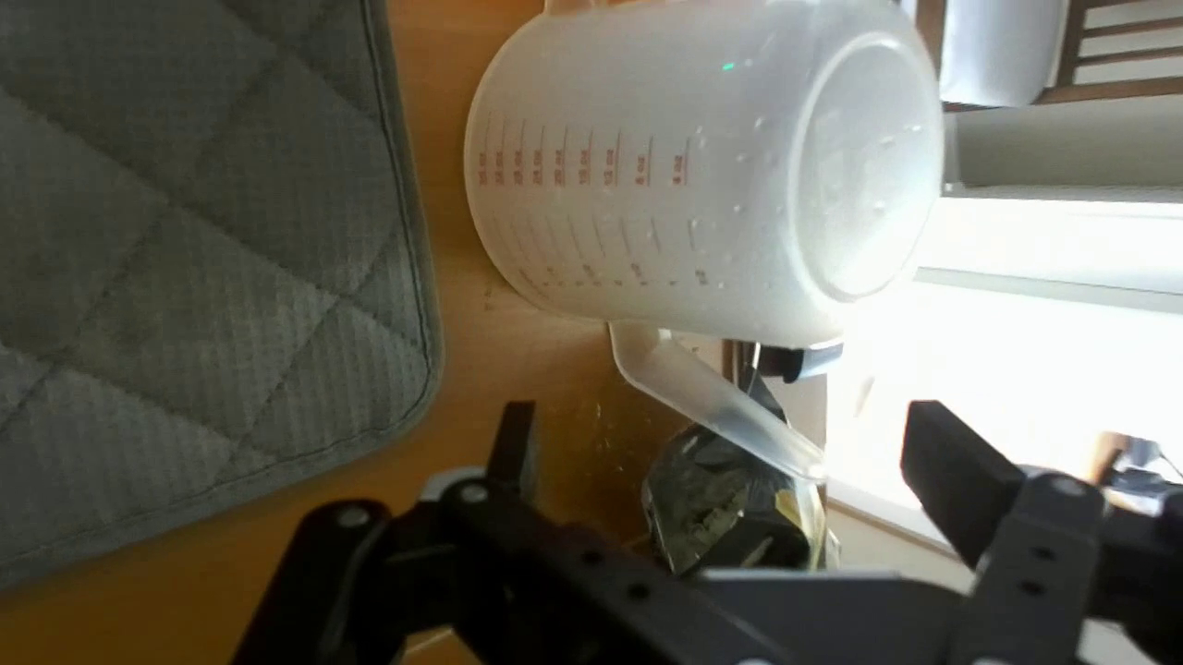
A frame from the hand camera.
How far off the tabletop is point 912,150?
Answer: 121 millimetres
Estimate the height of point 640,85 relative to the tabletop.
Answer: 78 millimetres
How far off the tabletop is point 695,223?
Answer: 99 millimetres
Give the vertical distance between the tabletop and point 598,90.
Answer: 63 millimetres
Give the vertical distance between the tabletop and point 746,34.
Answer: 105 millimetres
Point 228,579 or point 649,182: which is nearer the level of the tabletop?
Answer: Point 228,579
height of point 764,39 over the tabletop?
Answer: 110 millimetres
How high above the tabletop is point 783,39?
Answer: 115 millimetres
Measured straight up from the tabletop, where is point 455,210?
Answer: 0 millimetres
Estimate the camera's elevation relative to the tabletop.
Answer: 233 millimetres
